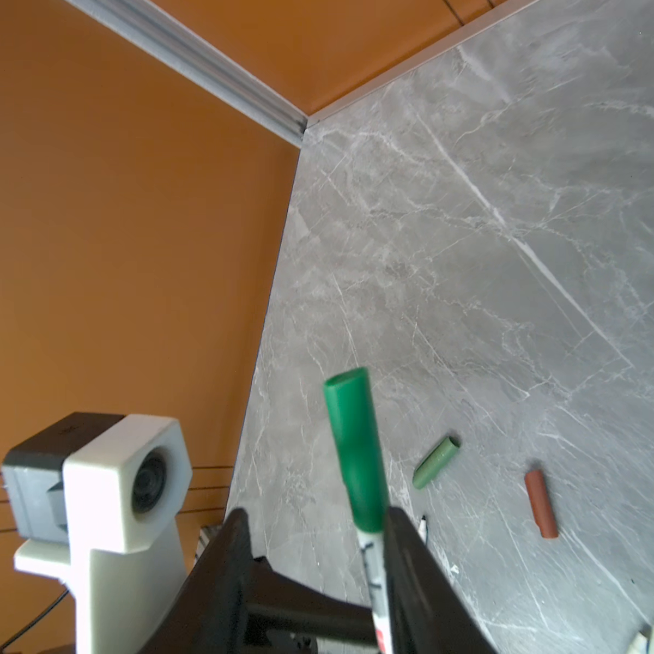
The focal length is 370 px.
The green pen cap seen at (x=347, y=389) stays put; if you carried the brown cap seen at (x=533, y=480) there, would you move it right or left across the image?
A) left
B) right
A
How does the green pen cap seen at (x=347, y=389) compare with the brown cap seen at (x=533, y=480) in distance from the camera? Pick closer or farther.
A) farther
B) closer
B
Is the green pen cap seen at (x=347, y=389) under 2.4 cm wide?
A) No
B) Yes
B
